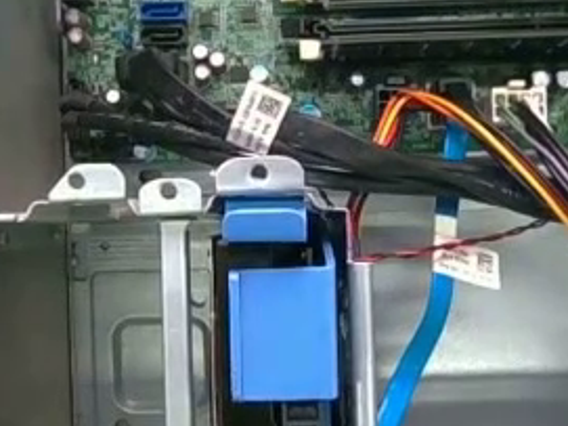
How far from the camera would you say the point at (237, 145) is (inches)? Tell me briefly.
Answer: Approximately 9.5 inches.
From the viewpoint of this shot, is the metal drive cage seen at (112, 332) under 20 inches away?
Answer: yes
Estimate the distance from the camera to the point at (472, 395). (Unit: inches) Tell me briefly.
Answer: Approximately 12.7 inches.
